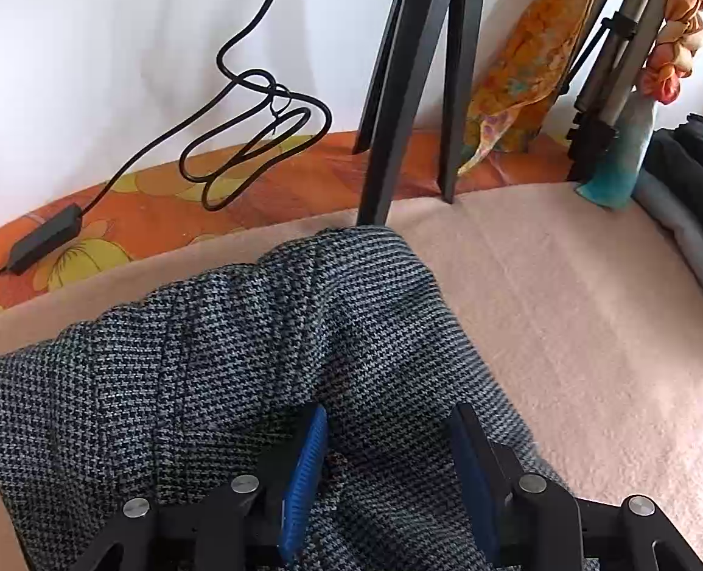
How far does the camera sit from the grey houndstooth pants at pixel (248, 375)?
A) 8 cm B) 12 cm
B)

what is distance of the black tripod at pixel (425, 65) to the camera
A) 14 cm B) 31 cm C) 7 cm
A)

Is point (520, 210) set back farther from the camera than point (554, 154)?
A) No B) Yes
A)

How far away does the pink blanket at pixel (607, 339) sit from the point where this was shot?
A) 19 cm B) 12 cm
A)

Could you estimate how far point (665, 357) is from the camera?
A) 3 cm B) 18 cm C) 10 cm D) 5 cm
B)

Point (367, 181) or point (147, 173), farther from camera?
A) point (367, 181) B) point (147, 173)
B)

